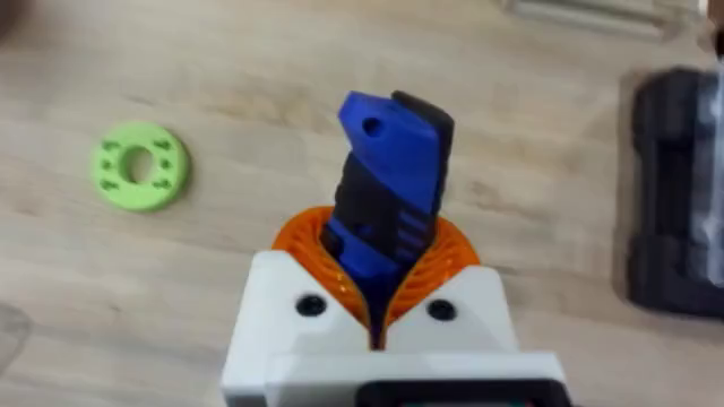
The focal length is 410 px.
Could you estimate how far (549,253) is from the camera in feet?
1.444

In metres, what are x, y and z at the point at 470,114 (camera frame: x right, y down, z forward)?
(0.113, -0.091, 0.454)

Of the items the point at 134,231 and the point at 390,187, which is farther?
the point at 134,231

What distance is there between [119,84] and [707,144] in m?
0.579

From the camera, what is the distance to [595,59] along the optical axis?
1.531 feet

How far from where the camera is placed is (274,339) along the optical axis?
12.2 centimetres

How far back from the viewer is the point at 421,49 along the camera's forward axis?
459 mm

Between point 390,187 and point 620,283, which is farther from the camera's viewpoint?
point 620,283

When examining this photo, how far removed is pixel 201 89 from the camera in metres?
0.442

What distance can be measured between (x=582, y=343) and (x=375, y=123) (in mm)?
391

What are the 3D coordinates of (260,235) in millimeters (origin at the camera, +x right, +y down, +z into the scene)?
(-110, 39, 429)

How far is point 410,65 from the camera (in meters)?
0.456

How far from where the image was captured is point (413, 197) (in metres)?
0.165

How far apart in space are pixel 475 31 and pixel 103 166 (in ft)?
1.371

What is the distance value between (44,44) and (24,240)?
0.207 meters

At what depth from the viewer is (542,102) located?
45.9 centimetres

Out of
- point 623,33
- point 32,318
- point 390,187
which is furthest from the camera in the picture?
point 623,33

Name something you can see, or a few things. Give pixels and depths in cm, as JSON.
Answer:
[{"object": "screwdriver", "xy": [388, 187], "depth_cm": 16.4}]
